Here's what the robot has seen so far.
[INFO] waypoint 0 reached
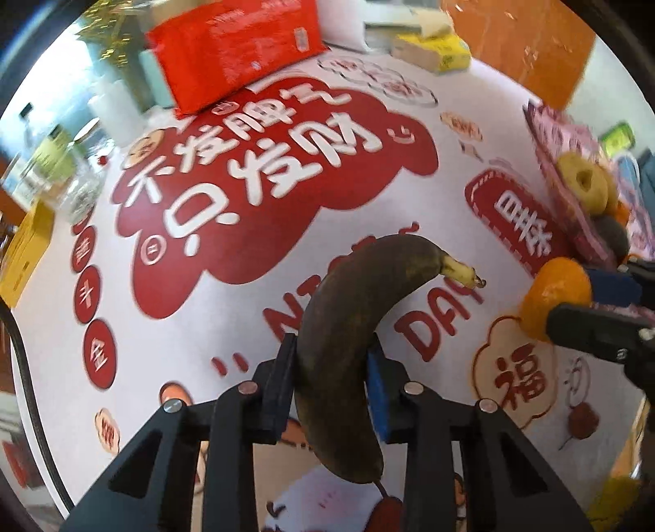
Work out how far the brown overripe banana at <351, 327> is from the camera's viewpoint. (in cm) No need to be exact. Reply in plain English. From the viewpoint of this photo, the brown overripe banana at <351, 327> is 10 cm away.
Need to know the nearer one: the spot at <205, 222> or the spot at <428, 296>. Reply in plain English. Out of the spot at <205, 222> and the spot at <428, 296>, closest to the camera is the spot at <428, 296>.
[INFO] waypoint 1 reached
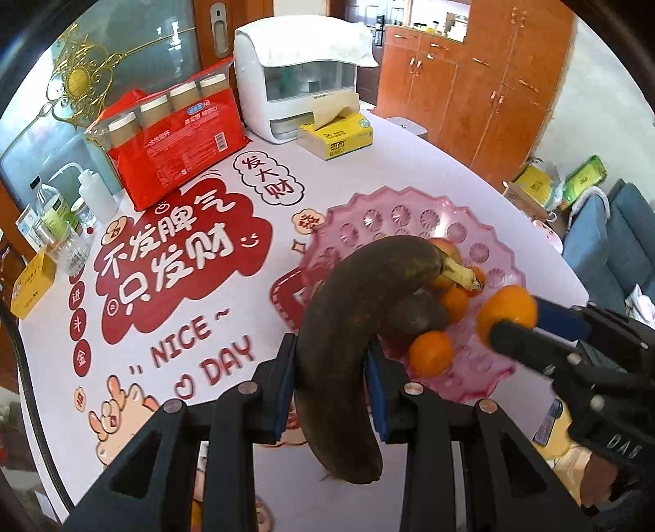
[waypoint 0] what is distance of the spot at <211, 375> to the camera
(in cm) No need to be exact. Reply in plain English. The depth of the spot at <211, 375> is 14 cm.
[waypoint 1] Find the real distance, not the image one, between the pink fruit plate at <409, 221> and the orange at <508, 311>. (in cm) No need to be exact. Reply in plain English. The straight-line distance between the pink fruit plate at <409, 221> and the orange at <508, 311> is 25 cm.
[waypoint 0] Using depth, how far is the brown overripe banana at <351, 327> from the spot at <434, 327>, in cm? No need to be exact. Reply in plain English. The spot at <434, 327> lies at a distance from the brown overripe banana at <351, 327> of about 7 cm.
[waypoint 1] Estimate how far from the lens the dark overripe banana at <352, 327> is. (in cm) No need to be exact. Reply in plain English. The dark overripe banana at <352, 327> appears at a camera distance of 10 cm.
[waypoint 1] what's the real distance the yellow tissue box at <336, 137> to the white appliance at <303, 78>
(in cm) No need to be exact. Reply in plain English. A straight line from the yellow tissue box at <336, 137> to the white appliance at <303, 78> would be 16 cm long.
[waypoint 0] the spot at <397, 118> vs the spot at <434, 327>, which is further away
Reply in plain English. Comparing the spot at <434, 327> and the spot at <397, 118>, the more distant object is the spot at <397, 118>.
